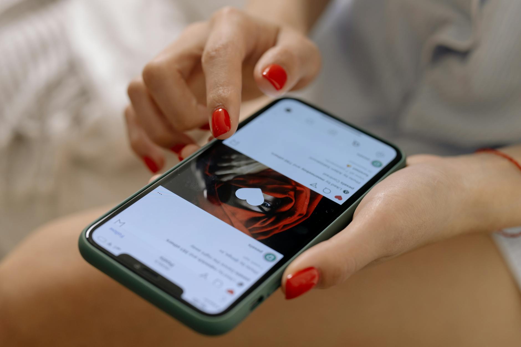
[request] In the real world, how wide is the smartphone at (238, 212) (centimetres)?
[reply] 6.9 centimetres wide.
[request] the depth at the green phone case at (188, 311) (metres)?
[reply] 0.268 metres from the camera.
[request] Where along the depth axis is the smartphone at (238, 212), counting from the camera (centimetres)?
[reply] I'd estimate 30.4 centimetres.
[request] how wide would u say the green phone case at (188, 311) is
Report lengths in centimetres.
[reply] Approximately 6.9 centimetres.
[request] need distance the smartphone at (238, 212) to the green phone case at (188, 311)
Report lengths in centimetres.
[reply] About 5.4 centimetres.
